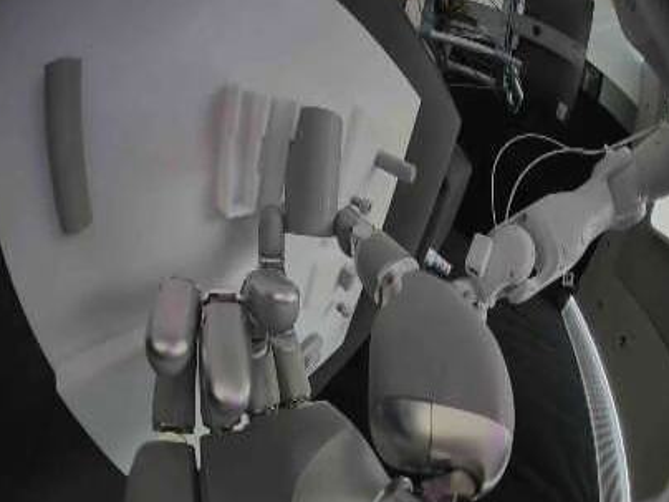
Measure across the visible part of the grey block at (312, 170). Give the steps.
Actual span ~ 3.2 cm
Opposite edges: (286, 168), (341, 173)
Span in pixels = sqrt((341 - 286)**2 + (173 - 168)**2) = 55 px
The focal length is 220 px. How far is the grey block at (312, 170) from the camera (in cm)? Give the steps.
Depth = focal length * actual span / span in pixels = 220 * 3.2 / 55 = 12.8 cm
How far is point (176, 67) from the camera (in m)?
0.070
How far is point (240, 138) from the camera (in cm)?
10.9
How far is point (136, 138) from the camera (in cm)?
7.2
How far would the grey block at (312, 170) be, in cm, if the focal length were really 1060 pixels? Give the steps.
Depth = focal length * actual span / span in pixels = 1060 * 3.2 / 55 = 61.7 cm
